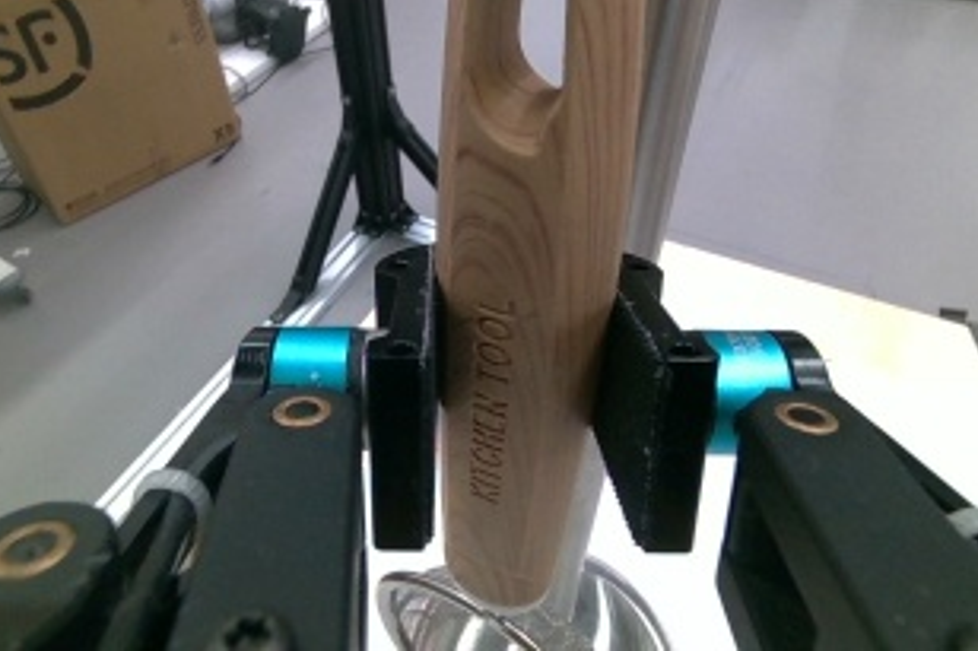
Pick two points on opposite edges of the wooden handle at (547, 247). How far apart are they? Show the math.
Actual size ≈ 2.4 cm
Edges: (439, 240), (620, 252)
Size in pixels = √((620 - 439)² + (252 - 240)²) = 181 px
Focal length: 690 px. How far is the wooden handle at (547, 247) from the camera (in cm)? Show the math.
Distance = focal length · actual size / size in pixels = 690 · 2.4 / 181 = 9.1 cm
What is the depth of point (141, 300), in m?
1.464
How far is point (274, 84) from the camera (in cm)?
214.2
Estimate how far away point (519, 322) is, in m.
0.091
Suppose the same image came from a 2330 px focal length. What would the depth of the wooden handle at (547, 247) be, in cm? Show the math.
Distance = focal length · actual size / size in pixels = 2330 · 2.4 / 181 = 30.9 cm
